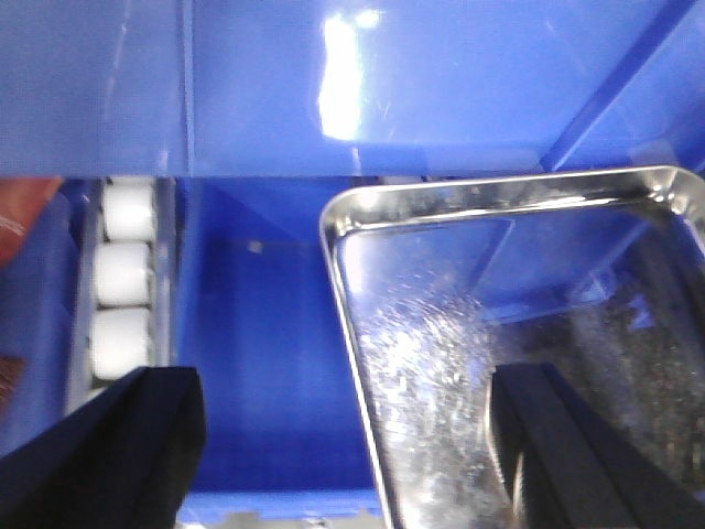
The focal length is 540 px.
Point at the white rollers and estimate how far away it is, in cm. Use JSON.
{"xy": [123, 274], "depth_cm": 28.3}
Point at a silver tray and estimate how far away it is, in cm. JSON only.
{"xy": [496, 192], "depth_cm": 31.6}
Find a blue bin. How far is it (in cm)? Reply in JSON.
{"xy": [264, 332], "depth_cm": 81.1}
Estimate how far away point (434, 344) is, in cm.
29.9
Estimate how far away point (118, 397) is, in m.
0.097
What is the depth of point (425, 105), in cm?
29.8
